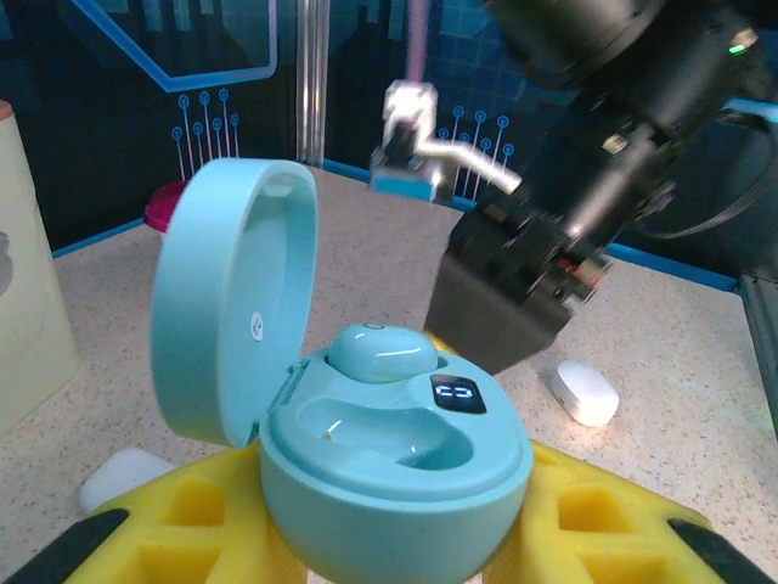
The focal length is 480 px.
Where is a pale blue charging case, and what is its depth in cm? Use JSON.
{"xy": [422, 428], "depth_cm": 6.9}
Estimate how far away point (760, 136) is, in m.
0.58
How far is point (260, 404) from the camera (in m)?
0.07
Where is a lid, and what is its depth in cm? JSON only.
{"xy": [207, 394], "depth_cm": 5.1}
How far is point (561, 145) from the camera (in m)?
0.21
